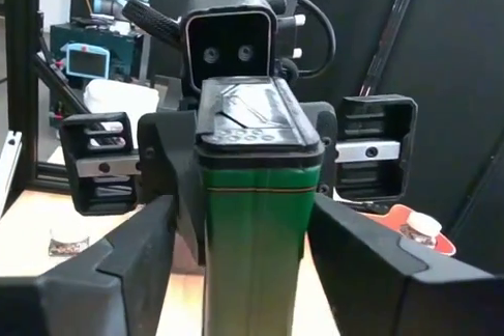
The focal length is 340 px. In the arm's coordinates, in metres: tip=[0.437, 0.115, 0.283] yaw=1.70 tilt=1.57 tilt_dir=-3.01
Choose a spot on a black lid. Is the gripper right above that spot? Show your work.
Black lid: at (258, 118)
Spot straight below the gripper: (238, 208)
Error right in the picture ~ -0.001 m
Error up in the picture ~ -0.005 m, ignoring height (the point only appears above the landing spot because of the viewpoint)
Picture right, in the arm's axes = (cos(yaw), sin(yaw)) = (cos(1.70), sin(1.70)) = (-0.129, 0.992)
Picture up, in the arm's axes = (-sin(yaw), cos(yaw)) = (-0.992, -0.129)
Move = error right * picture right + error up * picture up = -0.001 * (-0.129, 0.992) + (-0.005) * (-0.992, -0.129) = (0.005, 0.000) m
Goal = tip + move = (0.437, 0.115) + (0.005, 0.000) = (0.442, 0.115) m
Distance to move = sqrt(0.005**2 + 0.000**2) = 0.005 m
Lined up (within 0.02 m)? 0.005 < 0.02, so yes
